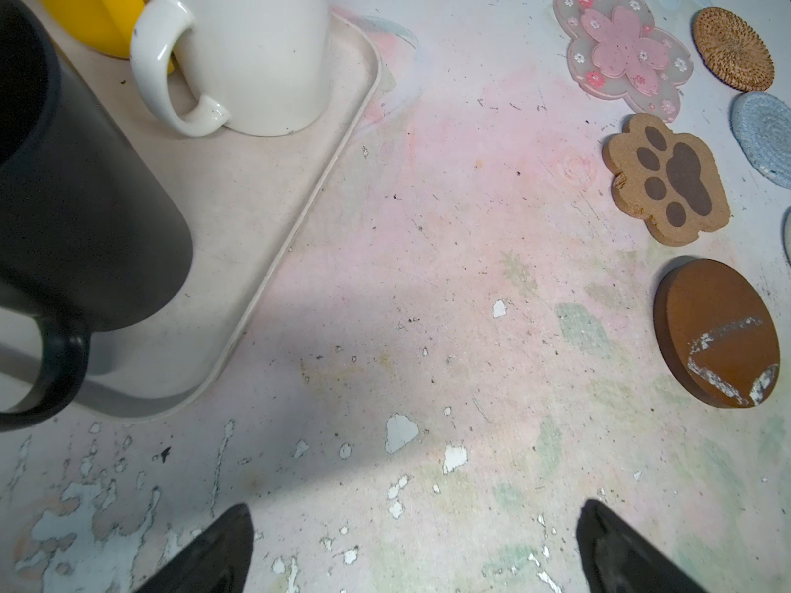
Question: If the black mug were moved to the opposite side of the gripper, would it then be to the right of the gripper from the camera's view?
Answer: yes

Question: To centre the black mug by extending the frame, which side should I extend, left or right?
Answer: left

